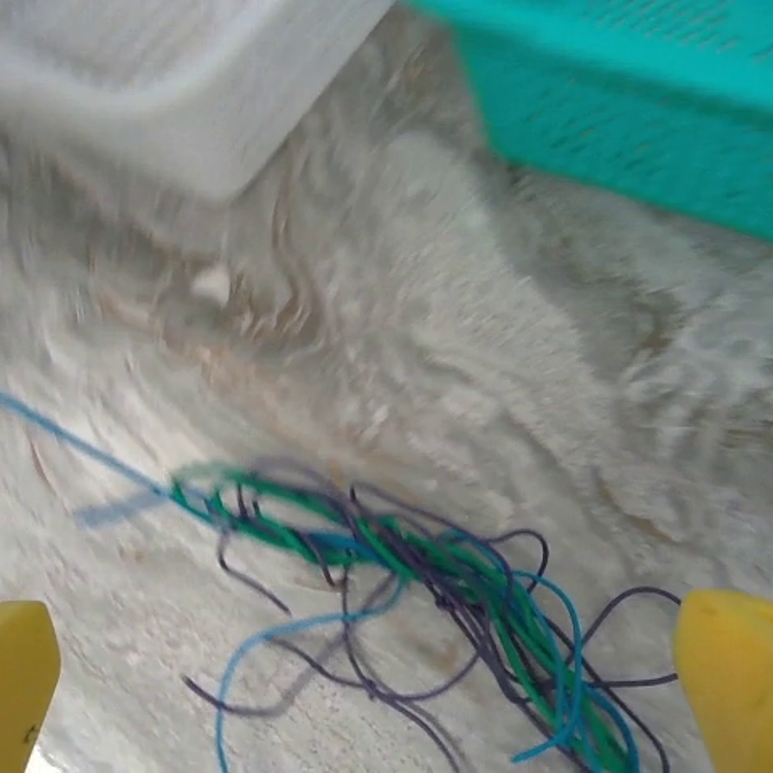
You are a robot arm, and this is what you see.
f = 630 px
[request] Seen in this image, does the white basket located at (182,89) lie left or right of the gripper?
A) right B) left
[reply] B) left
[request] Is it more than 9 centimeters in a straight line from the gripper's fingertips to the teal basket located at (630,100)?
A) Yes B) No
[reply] A) Yes
